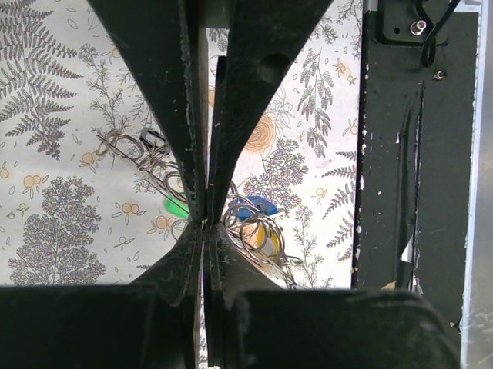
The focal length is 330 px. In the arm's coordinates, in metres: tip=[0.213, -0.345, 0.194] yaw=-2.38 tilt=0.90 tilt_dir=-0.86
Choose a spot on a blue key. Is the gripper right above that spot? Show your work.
Blue key: at (266, 207)
Going straight down, the gripper lands at: (197, 211)
Error right in the image ≈ 0.070 m
Error up in the image ≈ 0.004 m
Image right, in the arm's axes = (cos(yaw), sin(yaw)) = (cos(-2.38), sin(-2.38)) = (-0.724, -0.690)
Image up, in the arm's axes = (-sin(yaw), cos(yaw)) = (0.690, -0.724)
Move = error right · image right + error up · image up = 0.070 · (-0.724, -0.690) + 0.004 · (0.690, -0.724) = (-0.048, -0.051) m
Target = tip + move = (0.213, -0.345) + (-0.048, -0.051) = (0.165, -0.396) m
Length of the move = √((-0.048)² + (-0.051)²) = 0.070 m
Lined up (within 0.02 m)? 0.070 ≥ 0.02, so no
